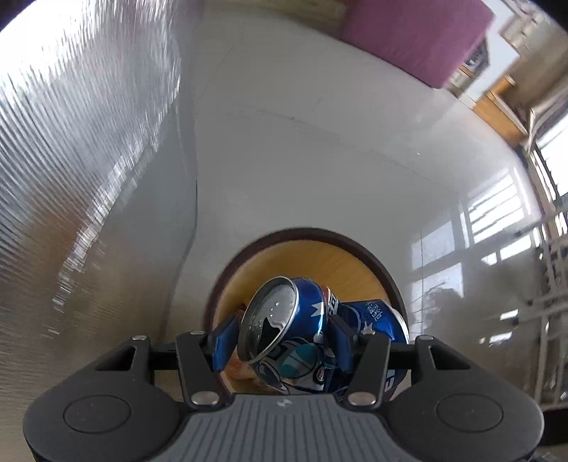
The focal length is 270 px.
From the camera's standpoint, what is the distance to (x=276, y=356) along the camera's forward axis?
122 mm

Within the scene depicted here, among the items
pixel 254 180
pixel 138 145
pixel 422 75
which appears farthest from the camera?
pixel 422 75

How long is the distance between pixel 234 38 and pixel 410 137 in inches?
34.90

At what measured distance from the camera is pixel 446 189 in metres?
0.854

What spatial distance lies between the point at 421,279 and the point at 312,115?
0.612 metres

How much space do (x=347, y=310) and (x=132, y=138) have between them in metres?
0.198

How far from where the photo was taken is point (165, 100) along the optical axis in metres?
0.194

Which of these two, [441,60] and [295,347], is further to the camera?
[441,60]

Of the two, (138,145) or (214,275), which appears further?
(214,275)

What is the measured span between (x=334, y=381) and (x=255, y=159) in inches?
24.76

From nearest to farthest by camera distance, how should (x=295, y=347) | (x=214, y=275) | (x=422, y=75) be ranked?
1. (x=295, y=347)
2. (x=214, y=275)
3. (x=422, y=75)

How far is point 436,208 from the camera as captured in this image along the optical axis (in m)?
0.791

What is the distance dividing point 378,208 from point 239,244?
16.05 inches

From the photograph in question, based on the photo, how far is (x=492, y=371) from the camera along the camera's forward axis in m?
0.653

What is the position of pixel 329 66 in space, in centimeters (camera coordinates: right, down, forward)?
(20.0, -85.7, 94.3)

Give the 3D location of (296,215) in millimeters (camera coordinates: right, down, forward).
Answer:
(28, -104, 627)

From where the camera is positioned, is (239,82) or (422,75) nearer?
(239,82)

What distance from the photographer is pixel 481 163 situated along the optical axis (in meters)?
1.067

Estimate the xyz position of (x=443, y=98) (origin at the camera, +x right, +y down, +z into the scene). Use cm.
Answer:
(100.2, -101.0, 122.9)

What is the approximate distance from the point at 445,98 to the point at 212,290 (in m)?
1.826

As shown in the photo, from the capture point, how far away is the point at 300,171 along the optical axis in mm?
675

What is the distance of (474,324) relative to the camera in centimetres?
68.3

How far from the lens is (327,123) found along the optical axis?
781 mm
